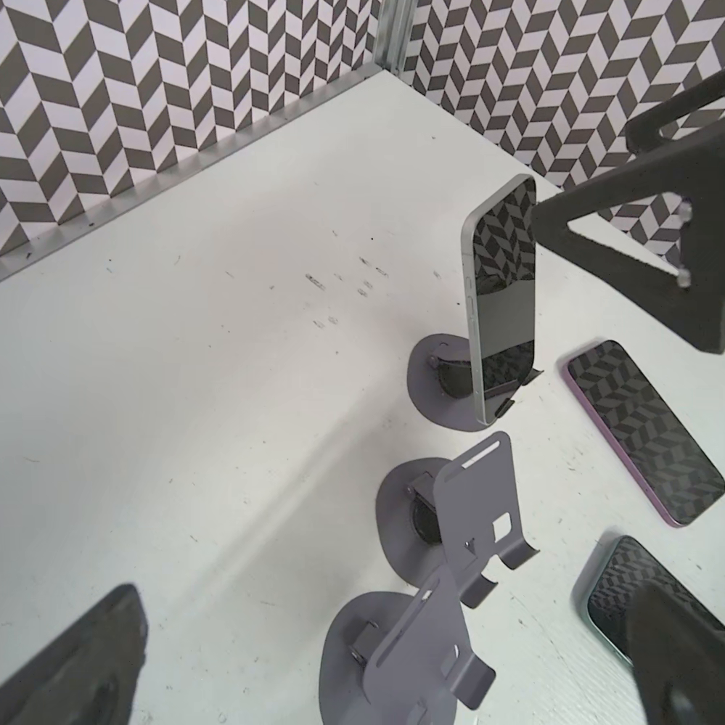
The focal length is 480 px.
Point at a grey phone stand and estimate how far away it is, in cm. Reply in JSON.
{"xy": [443, 505], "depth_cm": 26.4}
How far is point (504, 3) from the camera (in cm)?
55.7
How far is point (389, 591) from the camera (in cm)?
31.3
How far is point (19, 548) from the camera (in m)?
0.29
